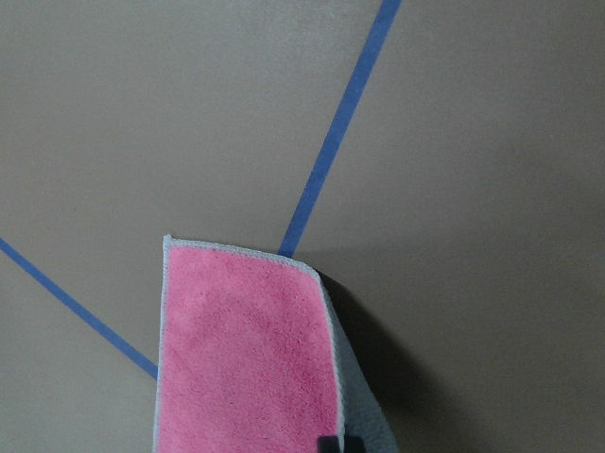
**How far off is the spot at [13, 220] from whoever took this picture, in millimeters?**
That's 394 mm.

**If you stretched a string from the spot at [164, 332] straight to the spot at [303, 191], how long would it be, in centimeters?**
The distance is about 15.2 cm.

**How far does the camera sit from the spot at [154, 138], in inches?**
Depth: 12.4 in.

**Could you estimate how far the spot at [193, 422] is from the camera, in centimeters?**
31.0 cm.

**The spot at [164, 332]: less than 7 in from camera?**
No.

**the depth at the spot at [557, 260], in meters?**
Roughly 0.208 m from the viewpoint.

